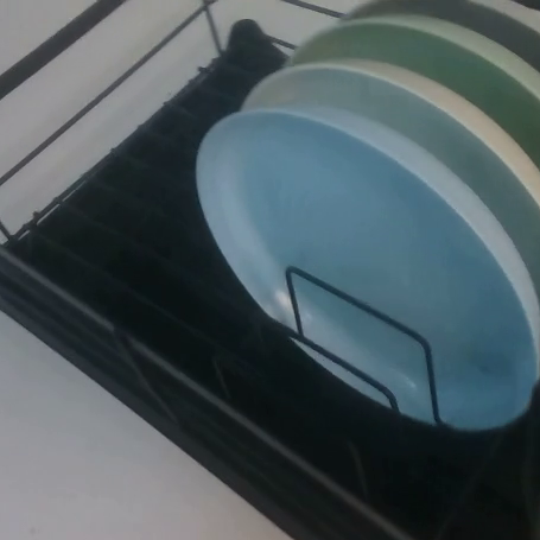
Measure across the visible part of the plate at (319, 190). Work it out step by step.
Actual size ~ 18.1 cm
Edge pixels: (210, 132), (539, 374)
Apparent size = sqrt((539 - 210)**2 + (374 - 132)**2) = 408 px
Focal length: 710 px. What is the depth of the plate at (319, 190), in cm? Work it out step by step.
Distance = focal length * actual size / apparent size = 710 * 18.1 / 408 = 31.5 cm
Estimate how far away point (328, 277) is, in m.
0.361
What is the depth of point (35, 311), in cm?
46.4
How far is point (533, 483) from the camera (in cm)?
11.2
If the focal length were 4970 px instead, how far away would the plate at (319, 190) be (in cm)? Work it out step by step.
Distance = focal length * actual size / apparent size = 4970 * 18.1 / 408 = 220.5 cm
